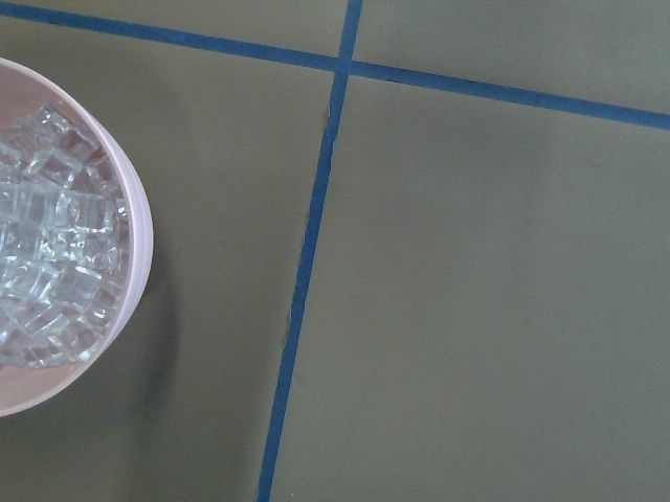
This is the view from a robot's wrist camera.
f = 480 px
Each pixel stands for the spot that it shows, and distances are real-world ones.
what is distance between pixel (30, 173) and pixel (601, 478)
17.3 inches
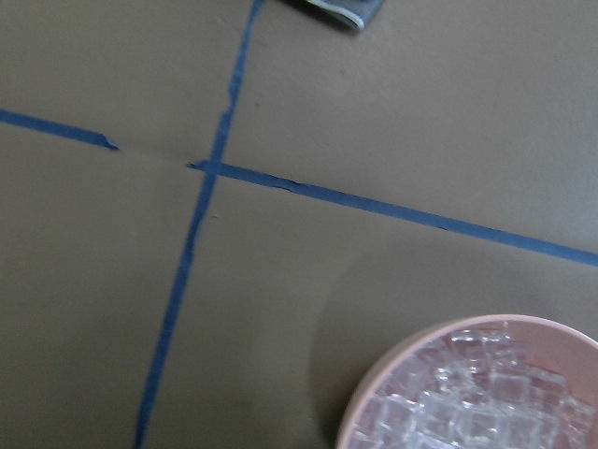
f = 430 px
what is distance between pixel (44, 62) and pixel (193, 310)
8.9 inches
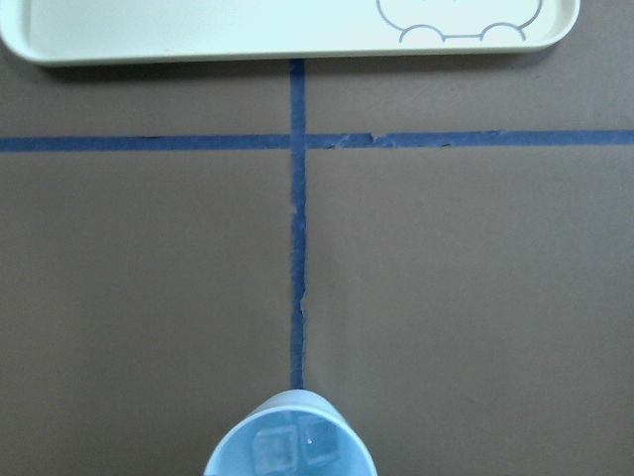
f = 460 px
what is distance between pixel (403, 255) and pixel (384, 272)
0.6 inches
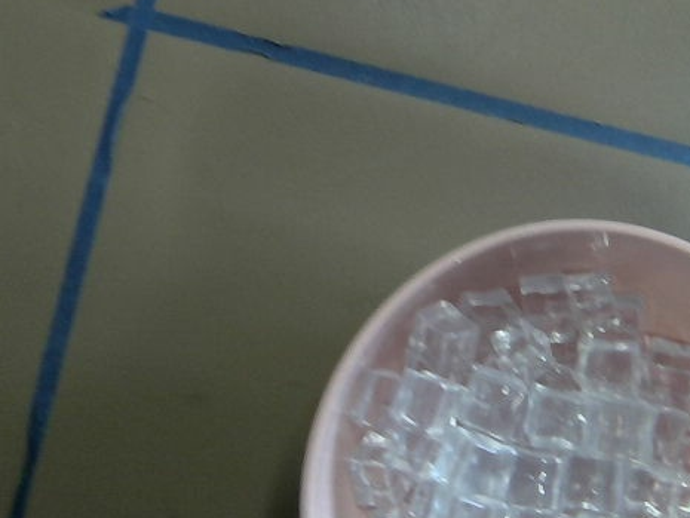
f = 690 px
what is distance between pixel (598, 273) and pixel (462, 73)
4.8 inches
